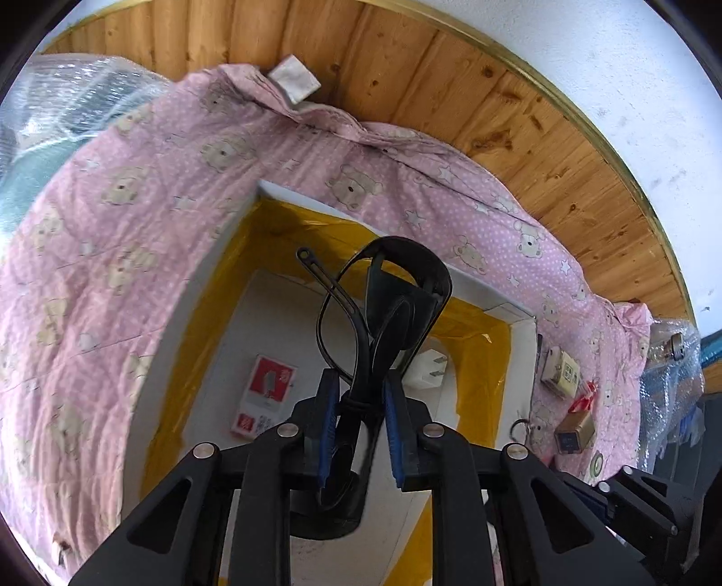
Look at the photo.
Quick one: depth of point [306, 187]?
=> Approx. 288 millimeters
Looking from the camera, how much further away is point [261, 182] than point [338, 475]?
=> Approx. 56 millimeters
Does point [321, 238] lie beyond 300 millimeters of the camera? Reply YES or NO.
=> NO
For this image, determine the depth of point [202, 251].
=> Approx. 128 millimeters
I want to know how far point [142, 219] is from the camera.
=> Approx. 225 millimeters
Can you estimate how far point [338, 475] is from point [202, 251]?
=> Approx. 127 millimeters
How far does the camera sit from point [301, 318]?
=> Approx. 250 millimeters
